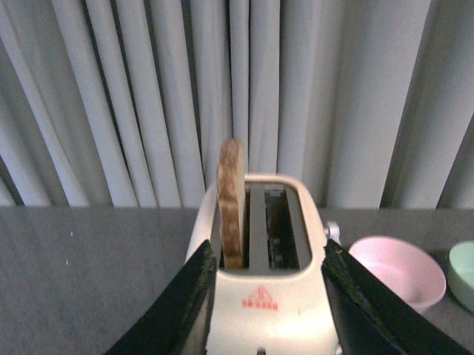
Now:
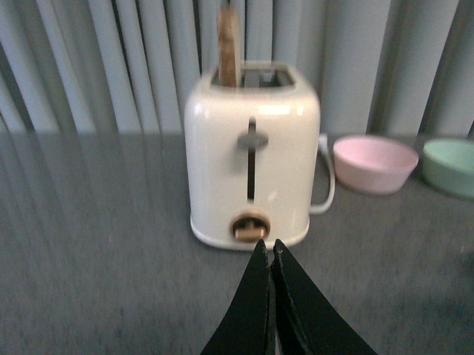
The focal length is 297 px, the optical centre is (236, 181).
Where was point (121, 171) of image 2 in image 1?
[115, 277]
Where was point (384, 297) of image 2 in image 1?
out of view
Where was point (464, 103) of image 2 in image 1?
out of view
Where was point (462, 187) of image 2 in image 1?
out of view
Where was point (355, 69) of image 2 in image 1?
[369, 149]
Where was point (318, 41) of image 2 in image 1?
[328, 117]
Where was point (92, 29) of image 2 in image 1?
[83, 111]
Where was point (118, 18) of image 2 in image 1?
[110, 100]
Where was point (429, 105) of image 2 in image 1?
[449, 179]
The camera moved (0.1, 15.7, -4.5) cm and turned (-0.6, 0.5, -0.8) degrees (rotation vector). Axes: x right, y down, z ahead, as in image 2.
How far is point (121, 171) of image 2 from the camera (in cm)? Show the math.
In image 1: (115, 277)
Lens distortion: small
With the camera's turn undone = (115, 277) rotated by (0.6, -0.5, 0.8) degrees = (111, 272)
Disparity in y = 272 − 171 = 101 px
Pixels from centre = 272 − 181 = 91 px
Depth = (focal length × move down − pixels from centre × move ahead) ÷ disparity = (297 × 15.7 − 91 × (-4.5)) ÷ 101 = (4662.9 − (-409.5)) ÷ 101 = 5072.4 ÷ 101 = 50.2 cm
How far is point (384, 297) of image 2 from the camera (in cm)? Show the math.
In image 1: out of view, so can't triangulate
Estimated depth ≈ 26.9 cm
